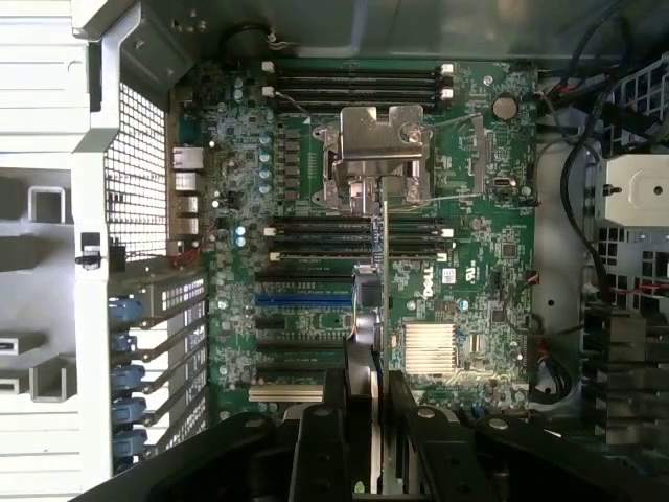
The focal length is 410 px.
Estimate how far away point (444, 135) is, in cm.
34.9
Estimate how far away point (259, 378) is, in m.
0.356
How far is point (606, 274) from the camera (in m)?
0.339
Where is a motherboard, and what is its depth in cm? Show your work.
Location: (338, 264)
Edges: (206, 240), (533, 230)
Size in pixels = sqrt((533 - 206)^2 + (240 - 230)^2) = 327 px
Real size: about 28.2 cm
Depth = focal length * real size / size in pixels = 410 * 28.2 / 327 = 35.4 cm
